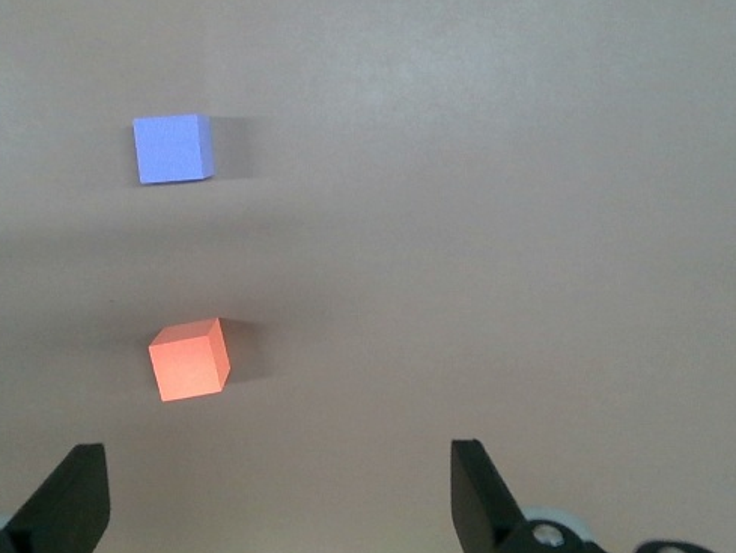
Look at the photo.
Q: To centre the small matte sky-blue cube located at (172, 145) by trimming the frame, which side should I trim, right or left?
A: right
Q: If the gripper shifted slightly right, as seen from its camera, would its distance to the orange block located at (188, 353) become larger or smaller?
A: larger
